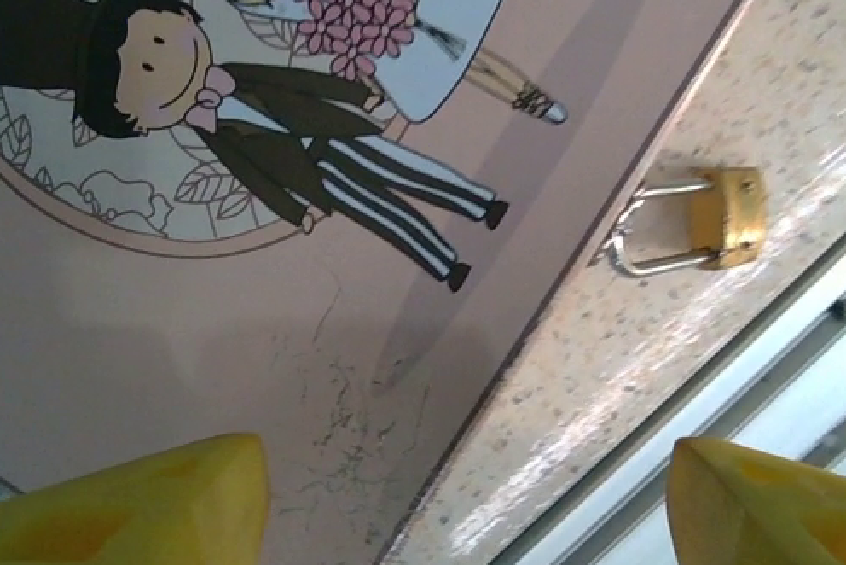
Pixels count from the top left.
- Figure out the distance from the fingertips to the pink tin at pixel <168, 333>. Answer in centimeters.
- roughly 8 cm
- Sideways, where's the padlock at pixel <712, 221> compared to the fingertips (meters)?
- 0.07 m right
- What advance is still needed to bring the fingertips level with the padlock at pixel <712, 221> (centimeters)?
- roughly 11 cm
